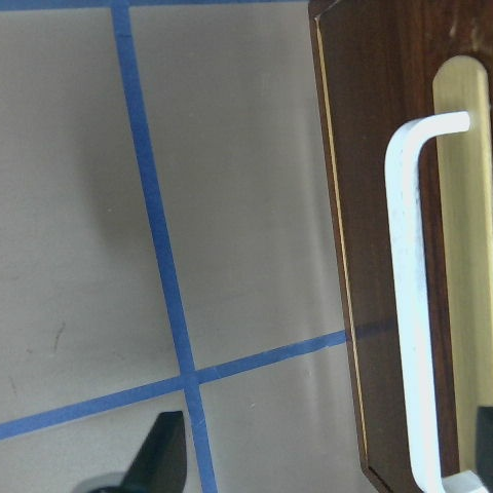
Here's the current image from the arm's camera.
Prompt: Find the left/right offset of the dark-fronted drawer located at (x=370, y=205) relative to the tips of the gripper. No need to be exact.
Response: Estimate: 3 centimeters right.

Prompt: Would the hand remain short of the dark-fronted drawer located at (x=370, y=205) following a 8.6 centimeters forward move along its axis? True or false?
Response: true

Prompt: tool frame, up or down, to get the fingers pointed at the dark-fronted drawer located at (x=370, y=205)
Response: Move the gripper up.

